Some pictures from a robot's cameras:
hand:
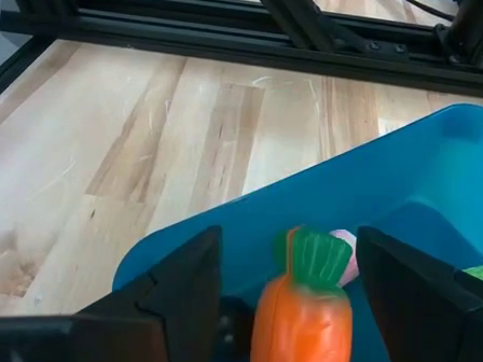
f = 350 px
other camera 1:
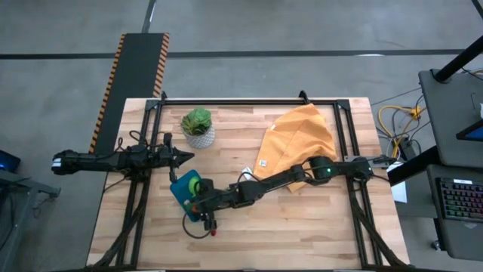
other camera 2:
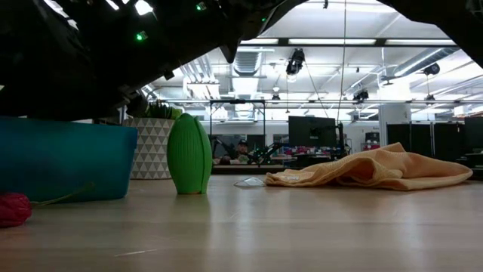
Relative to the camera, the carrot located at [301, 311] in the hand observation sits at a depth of twelve centimetres.
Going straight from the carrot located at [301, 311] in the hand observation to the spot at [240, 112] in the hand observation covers sixteen centimetres.
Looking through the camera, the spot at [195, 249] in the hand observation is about nine centimetres away.
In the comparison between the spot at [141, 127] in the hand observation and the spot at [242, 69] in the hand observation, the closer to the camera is the spot at [141, 127] in the hand observation.
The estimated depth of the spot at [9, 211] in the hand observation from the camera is twenty centimetres.
